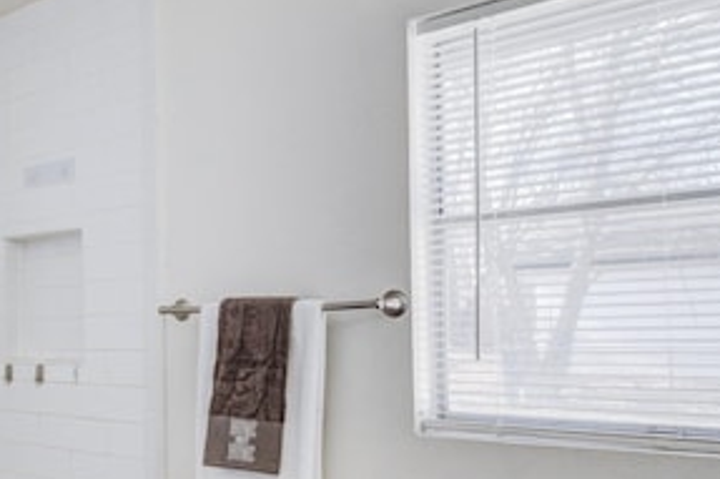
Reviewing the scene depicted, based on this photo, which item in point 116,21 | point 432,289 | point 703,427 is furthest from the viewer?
point 116,21

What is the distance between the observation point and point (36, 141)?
2.50 meters

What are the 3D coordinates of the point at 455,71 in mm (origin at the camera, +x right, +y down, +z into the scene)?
(191, -361, 1851)

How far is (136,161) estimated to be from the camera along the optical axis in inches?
89.8

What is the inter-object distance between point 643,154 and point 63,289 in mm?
1752

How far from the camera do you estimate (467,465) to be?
175 cm

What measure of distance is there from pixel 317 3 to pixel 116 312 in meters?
1.03

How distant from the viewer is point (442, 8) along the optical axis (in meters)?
1.88

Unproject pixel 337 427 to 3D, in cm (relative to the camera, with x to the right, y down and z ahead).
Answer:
(-6, 46, 190)

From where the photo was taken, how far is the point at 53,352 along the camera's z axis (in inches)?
97.6

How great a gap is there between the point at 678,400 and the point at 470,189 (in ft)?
1.90

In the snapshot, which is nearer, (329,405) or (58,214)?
(329,405)

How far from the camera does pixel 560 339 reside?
1.67 metres

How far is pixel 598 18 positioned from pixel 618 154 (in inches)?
10.7

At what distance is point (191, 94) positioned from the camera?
2216mm

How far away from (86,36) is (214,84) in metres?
0.57

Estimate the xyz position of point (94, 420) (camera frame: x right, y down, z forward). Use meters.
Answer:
(-0.82, 0.56, 2.28)

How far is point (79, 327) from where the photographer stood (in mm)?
2443

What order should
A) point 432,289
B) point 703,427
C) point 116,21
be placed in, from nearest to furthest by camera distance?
point 703,427 → point 432,289 → point 116,21

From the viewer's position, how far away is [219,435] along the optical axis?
74.5 inches

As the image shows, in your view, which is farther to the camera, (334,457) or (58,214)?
(58,214)

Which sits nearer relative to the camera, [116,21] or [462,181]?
[462,181]

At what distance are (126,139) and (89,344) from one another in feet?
2.11
